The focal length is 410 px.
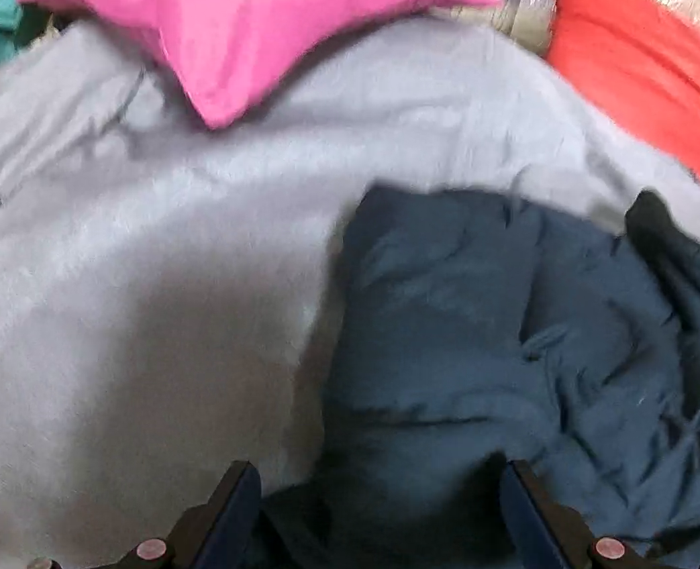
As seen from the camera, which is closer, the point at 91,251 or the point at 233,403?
the point at 233,403

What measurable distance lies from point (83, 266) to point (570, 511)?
0.795 ft

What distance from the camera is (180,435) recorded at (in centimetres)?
14.7

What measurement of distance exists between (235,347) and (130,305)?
0.062 m

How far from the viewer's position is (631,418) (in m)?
0.115

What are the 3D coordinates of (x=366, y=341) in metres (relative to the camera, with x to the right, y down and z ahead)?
(0.005, 0.019, 0.140)

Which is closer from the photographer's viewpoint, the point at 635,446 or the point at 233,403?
the point at 635,446

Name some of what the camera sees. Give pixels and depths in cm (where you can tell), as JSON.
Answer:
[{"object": "grey sheet", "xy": [74, 315], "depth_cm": 17.5}, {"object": "navy puffer jacket", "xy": [545, 383], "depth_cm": 12.5}, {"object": "pink pillow", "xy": [256, 1]}, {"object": "red cushion", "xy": [652, 60], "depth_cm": 46.8}]

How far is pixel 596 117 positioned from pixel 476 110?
0.216m

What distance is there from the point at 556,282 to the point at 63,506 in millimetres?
237

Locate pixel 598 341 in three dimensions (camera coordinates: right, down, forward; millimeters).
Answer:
(100, 19, 143)

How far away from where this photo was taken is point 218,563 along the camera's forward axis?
0.068m

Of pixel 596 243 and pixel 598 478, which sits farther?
pixel 596 243

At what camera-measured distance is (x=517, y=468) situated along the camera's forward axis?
94 millimetres

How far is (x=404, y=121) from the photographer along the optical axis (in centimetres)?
34.0

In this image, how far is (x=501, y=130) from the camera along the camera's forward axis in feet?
1.172

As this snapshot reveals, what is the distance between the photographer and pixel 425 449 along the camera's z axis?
11.0 cm

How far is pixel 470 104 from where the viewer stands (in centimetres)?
35.6
